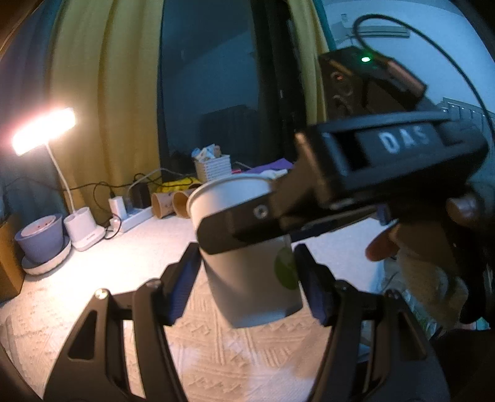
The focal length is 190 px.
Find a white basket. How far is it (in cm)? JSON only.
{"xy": [212, 169], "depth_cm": 58.8}
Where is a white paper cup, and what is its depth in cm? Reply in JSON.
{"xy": [253, 281], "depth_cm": 8.8}
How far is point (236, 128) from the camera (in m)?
0.98
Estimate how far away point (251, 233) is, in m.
0.08
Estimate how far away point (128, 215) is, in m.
0.44
